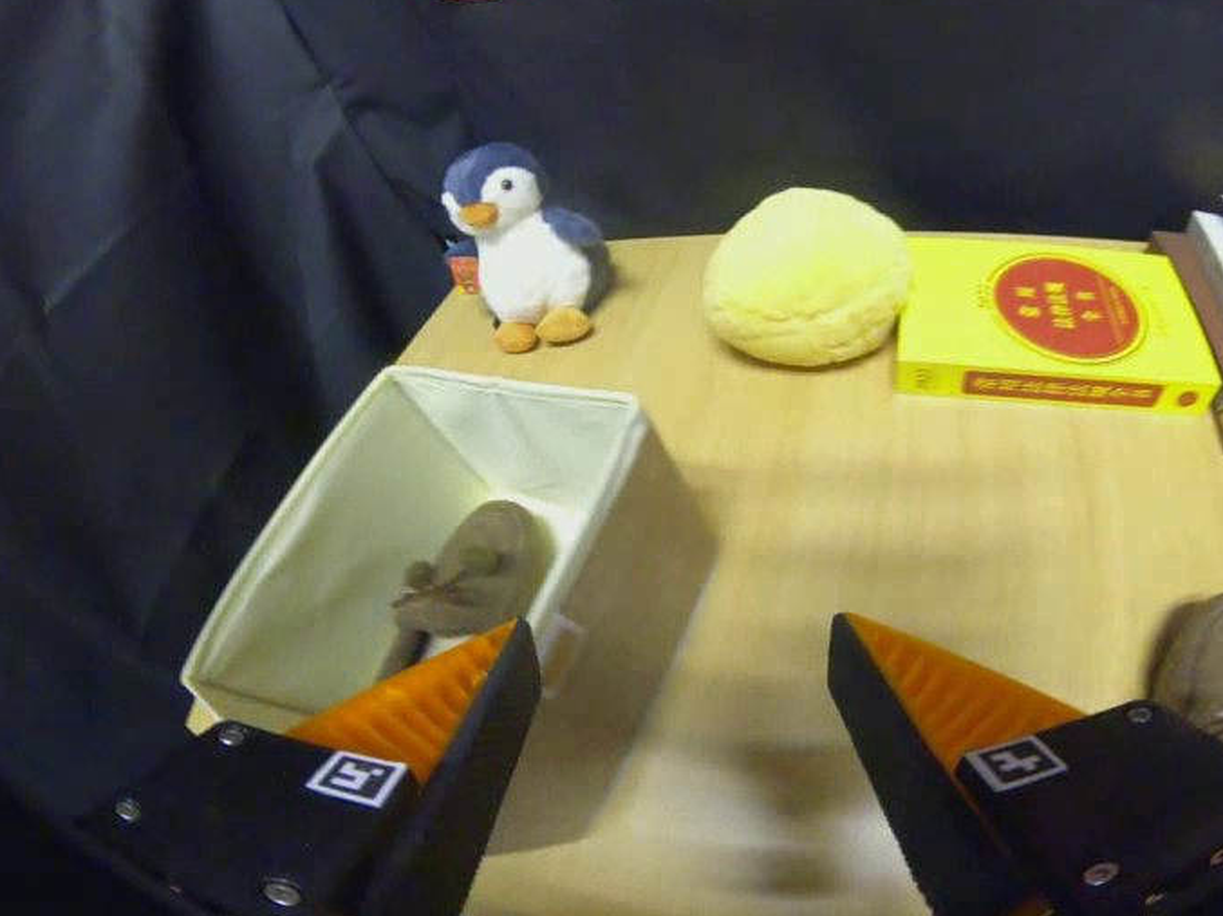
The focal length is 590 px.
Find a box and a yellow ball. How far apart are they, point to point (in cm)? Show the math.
Box: pixel (1043, 324), depth ≈ 38.2 cm
Yellow ball: pixel (810, 264), depth ≈ 39.2 cm
Gap across the image ≈ 18.7 cm
Depth gap = 39.2 − 38.2 = 1.0 cm
Total distance = √(gap across the image² + depth gap²) = √(18.7² + 1.0²) = 18.7 cm
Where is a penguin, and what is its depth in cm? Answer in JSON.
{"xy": [544, 270], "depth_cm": 52.5}
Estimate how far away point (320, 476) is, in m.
0.28
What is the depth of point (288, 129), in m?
0.68
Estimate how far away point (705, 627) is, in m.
0.34
